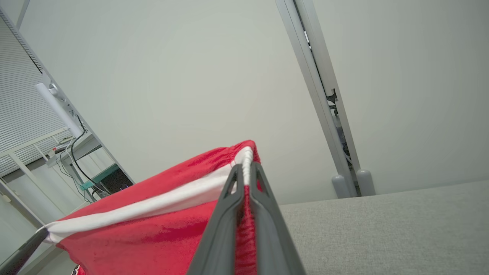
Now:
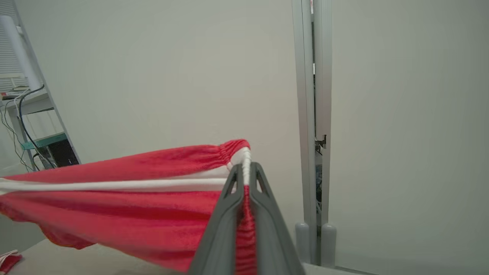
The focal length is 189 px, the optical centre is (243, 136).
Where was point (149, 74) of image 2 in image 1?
[169, 89]
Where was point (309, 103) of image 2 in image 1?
[310, 66]
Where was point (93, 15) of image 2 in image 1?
[112, 56]
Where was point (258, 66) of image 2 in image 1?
[257, 50]
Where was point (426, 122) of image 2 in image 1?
[420, 47]
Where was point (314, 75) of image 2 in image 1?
[308, 42]
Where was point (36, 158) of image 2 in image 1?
[95, 194]
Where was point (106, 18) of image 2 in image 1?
[123, 55]
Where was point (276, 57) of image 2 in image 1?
[269, 37]
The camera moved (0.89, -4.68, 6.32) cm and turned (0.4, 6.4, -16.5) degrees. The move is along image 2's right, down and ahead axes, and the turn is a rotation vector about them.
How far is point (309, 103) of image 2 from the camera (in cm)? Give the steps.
Same point in image 1: (310, 66)
Lens distortion: small
Corrected for the turn = (310, 66) rotated by (-0.4, -6.4, 16.5) degrees = (303, 88)
Parallax in y = 88 − 103 = -15 px
Pixels from centre = 88 − 136 = -48 px
Depth = (focal length × move down − pixels from centre × move ahead) ÷ parallax = (189 × (-4.68) − (-48) × 6.32) ÷ (-15) = (-884.52 − (-303.36)) ÷ (-15) = -581.16 ÷ (-15) = 38.7 cm
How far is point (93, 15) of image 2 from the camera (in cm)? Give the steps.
Same point in image 1: (112, 56)
Lens distortion: too large to triangulate
Depth by eye ≈ 49.8 cm
